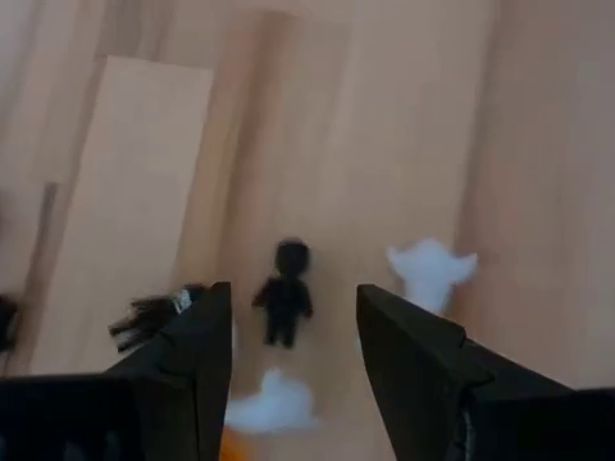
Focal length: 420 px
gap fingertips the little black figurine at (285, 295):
2.7 cm.
